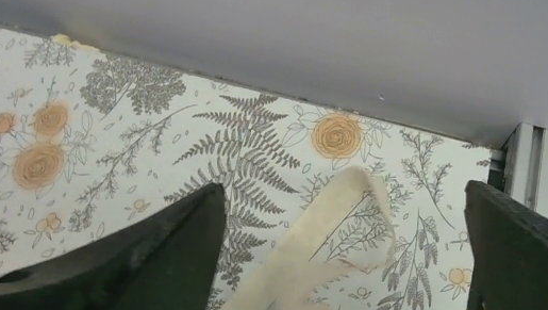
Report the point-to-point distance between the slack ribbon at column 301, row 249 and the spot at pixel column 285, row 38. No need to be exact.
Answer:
roughly 16 centimetres
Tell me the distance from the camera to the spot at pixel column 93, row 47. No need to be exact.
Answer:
Roughly 46 centimetres from the viewpoint.
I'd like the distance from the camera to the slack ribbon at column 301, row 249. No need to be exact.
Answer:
Roughly 33 centimetres.
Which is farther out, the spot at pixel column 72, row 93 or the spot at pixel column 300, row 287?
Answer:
The spot at pixel column 72, row 93 lies farther out.
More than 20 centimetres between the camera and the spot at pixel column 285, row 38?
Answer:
Yes.
